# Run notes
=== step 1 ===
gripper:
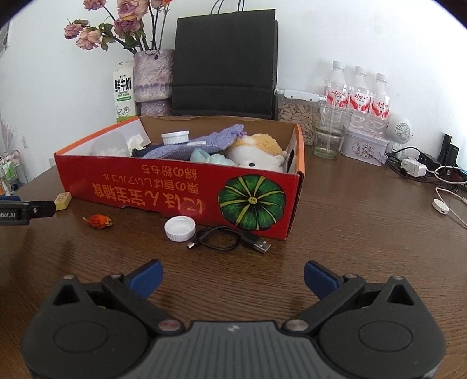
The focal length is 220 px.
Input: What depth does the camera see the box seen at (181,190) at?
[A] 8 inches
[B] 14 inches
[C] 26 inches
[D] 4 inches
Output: [A]
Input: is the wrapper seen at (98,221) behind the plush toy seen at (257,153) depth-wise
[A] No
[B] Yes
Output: [A]
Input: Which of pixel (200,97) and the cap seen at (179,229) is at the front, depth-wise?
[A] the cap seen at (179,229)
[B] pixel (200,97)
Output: [A]
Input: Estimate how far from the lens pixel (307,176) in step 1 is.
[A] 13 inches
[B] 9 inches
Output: [A]
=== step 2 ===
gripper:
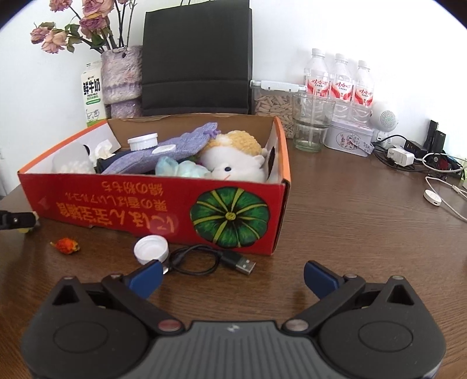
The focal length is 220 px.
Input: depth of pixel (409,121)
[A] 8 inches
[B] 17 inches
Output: [B]
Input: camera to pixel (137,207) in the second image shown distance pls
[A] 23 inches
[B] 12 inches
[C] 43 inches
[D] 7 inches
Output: [D]
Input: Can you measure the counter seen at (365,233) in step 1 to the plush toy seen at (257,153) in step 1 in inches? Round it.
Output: 6 inches
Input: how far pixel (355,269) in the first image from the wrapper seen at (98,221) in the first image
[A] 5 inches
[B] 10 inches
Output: [B]
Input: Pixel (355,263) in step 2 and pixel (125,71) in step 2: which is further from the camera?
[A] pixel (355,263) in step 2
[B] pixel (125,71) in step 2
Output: [B]
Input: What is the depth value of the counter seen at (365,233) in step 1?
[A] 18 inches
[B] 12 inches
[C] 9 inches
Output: [C]
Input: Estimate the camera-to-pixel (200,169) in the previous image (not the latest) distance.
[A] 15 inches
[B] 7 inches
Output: [B]
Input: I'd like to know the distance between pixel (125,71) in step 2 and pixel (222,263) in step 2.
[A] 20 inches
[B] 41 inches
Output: [A]
